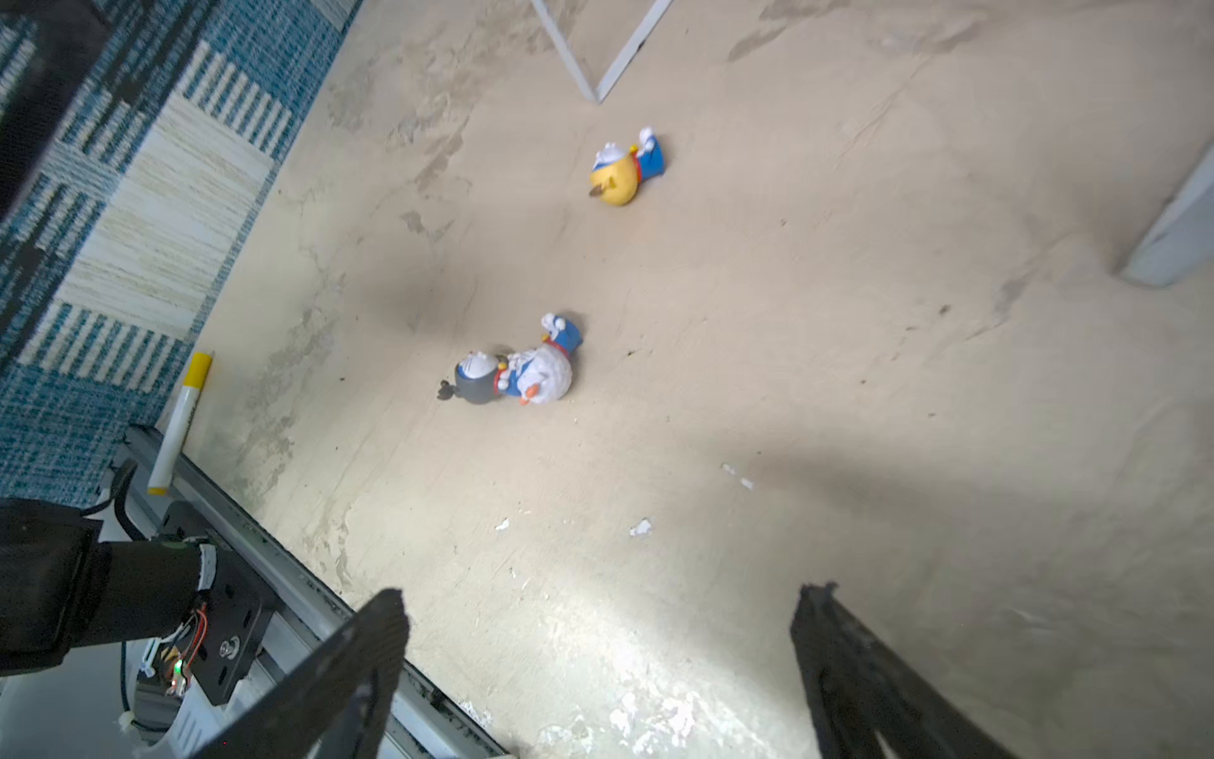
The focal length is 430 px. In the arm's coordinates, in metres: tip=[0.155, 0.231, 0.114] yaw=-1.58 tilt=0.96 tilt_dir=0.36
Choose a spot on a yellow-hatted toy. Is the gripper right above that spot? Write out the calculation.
Yellow-hatted toy: at (621, 167)
Spot straight below the gripper: (708, 593)
Offset right in the picture ≈ -0.020 m
Offset up in the picture ≈ 0.200 m
Picture right, in the arm's axes = (cos(yaw), sin(yaw)) = (cos(-1.58), sin(-1.58)) = (-0.009, -1.000)
Picture up, in the arm's axes = (-sin(yaw), cos(yaw)) = (1.000, -0.009)
Move = offset right × picture right + offset up × picture up = -0.020 × (-0.009, -1.000) + 0.200 × (1.000, -0.009) = (0.200, 0.018) m
Goal = tip + move = (0.155, 0.231) + (0.200, 0.018) = (0.355, 0.249) m
Length of the move = √(0.200² + 0.018²) = 0.201 m
Lined up (within 0.02 m)? 0.201 ≥ 0.02, so no
